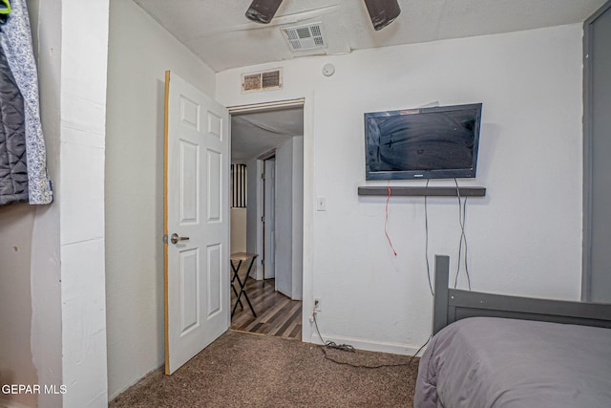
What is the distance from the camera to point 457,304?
123 centimetres

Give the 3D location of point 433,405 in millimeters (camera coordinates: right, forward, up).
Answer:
(574, 1158, -901)

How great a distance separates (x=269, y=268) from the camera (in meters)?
4.40

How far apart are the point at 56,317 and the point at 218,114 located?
1.79m

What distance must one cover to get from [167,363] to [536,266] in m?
2.62

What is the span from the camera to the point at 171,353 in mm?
1735

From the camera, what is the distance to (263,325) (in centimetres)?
257

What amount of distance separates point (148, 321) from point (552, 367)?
2.07 m

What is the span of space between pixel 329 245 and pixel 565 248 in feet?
5.39

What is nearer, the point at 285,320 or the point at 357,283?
the point at 357,283

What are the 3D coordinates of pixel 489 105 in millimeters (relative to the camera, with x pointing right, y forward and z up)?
(1341, 1889, 717)

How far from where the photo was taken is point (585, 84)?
1.73 metres

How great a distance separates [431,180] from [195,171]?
70.9 inches

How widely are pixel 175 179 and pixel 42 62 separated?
3.04 feet

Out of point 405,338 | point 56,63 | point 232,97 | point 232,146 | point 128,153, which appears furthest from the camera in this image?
point 232,146

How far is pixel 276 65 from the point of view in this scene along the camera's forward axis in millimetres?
2285

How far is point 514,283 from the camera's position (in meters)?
1.86

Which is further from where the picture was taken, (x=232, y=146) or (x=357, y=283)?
(x=232, y=146)

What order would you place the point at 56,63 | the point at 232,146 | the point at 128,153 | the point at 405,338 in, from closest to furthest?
the point at 56,63 → the point at 128,153 → the point at 405,338 → the point at 232,146

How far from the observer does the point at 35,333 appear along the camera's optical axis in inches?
39.0

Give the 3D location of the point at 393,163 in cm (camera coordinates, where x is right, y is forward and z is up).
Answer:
(67, 196, 30)

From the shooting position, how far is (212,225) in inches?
85.2
